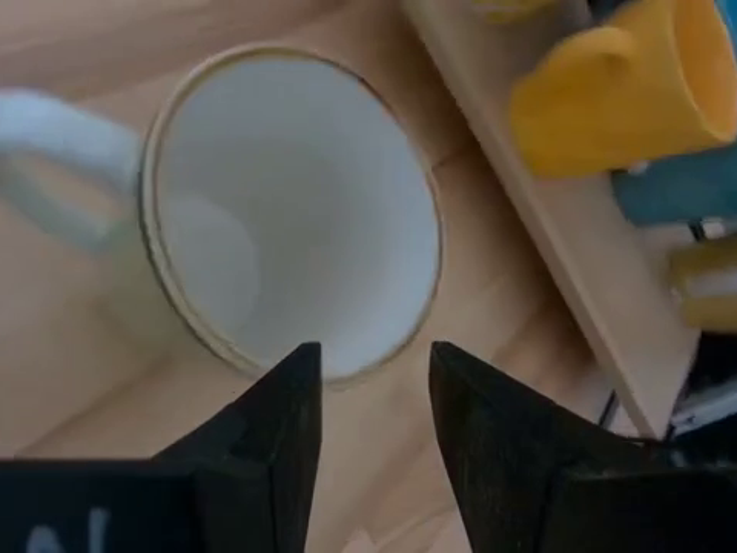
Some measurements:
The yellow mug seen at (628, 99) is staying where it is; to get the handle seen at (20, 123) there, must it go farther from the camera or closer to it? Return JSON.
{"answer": "farther"}
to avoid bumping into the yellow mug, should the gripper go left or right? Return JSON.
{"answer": "left"}
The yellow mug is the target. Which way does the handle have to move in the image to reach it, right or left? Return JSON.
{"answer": "right"}
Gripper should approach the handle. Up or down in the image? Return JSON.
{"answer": "up"}
